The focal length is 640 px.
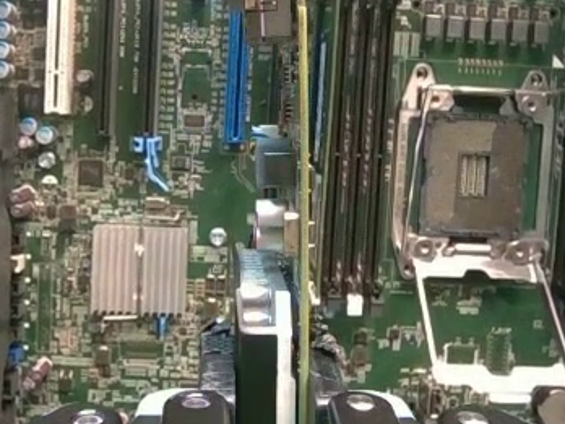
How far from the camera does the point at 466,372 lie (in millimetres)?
281

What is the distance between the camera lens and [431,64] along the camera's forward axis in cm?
30.5

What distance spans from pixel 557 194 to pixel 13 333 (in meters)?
0.271

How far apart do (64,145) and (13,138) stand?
0.023m

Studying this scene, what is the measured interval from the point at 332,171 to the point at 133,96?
0.099 meters

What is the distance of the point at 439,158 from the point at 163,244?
13.7 cm

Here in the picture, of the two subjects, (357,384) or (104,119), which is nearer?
(104,119)

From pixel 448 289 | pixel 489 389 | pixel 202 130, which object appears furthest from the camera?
pixel 448 289

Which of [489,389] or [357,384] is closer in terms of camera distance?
[489,389]

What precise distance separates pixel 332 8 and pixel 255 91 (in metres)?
0.052

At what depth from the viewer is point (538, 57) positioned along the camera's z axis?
310 millimetres

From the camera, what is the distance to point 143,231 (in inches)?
11.80

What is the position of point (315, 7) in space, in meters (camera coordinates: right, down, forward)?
(0.016, -0.096, 0.295)

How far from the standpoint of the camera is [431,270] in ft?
1.008

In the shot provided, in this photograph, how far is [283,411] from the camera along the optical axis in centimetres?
12.6

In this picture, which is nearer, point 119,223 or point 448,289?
point 119,223

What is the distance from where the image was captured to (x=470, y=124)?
30.8cm

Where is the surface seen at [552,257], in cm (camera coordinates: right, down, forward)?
(13.1, 2.2, 32.4)

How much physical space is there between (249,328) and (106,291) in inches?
7.61

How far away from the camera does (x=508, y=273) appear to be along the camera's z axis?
0.311m

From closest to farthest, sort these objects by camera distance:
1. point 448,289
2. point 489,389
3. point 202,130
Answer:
point 489,389 → point 202,130 → point 448,289

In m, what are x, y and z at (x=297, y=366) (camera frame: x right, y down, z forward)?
(0.003, 0.032, 0.136)

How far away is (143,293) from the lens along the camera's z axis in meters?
0.303
